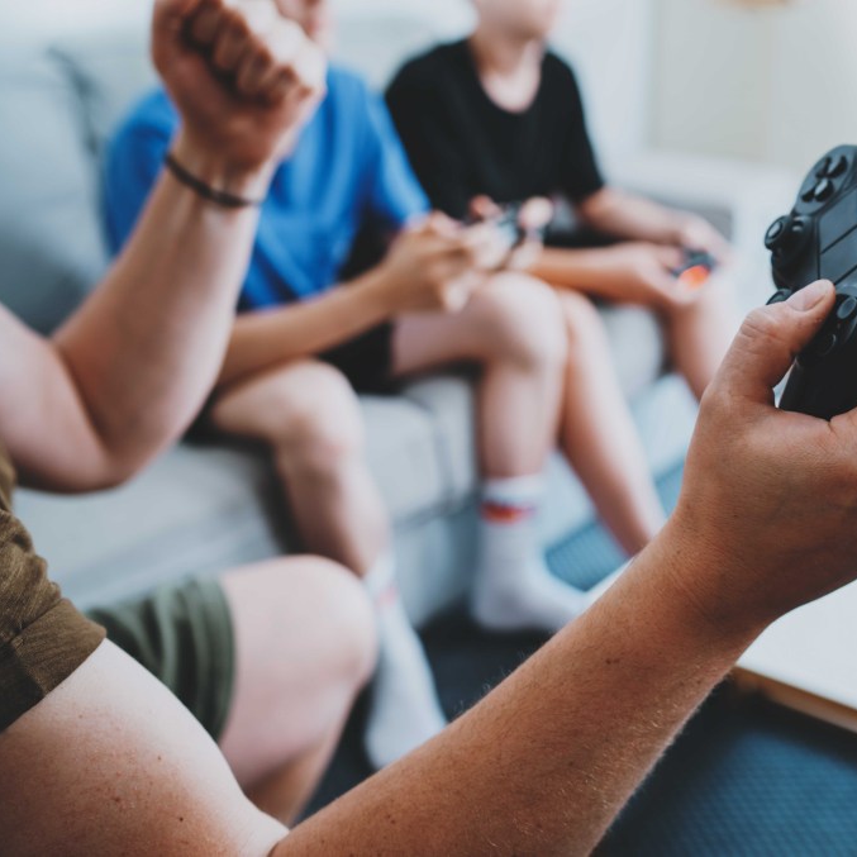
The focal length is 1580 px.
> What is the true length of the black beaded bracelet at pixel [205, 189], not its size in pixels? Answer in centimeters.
6.6 centimeters.
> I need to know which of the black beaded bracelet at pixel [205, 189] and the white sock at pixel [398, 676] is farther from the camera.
The white sock.
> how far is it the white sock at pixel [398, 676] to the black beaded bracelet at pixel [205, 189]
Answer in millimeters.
600 millimeters.
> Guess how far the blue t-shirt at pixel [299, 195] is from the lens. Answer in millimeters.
1608 millimeters.
